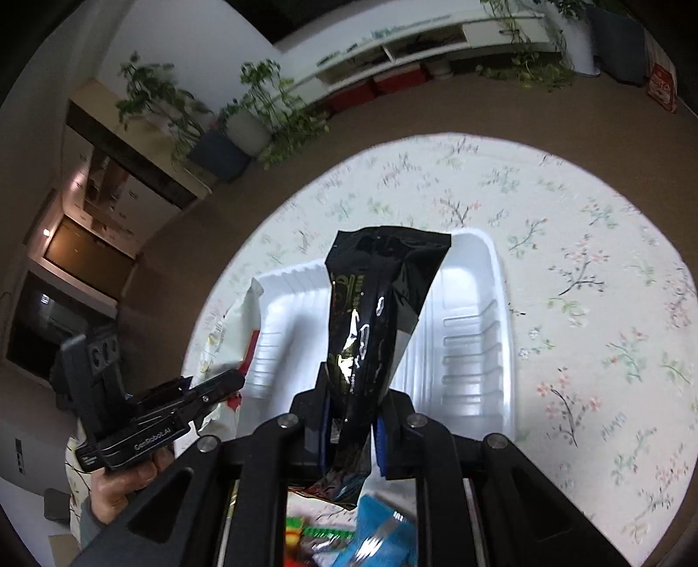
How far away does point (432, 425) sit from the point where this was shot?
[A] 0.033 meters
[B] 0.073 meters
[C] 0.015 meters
[B] 0.073 meters
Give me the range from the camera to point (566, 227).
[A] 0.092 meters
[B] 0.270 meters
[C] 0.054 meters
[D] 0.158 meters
[D] 0.158 meters
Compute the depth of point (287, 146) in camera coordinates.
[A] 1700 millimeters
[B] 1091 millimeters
[A] 1700 millimeters
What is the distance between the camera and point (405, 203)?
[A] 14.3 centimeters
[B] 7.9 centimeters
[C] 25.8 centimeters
[C] 25.8 centimeters
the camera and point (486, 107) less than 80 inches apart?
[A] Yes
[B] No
[A] Yes
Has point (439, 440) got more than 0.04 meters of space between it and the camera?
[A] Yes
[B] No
[A] Yes
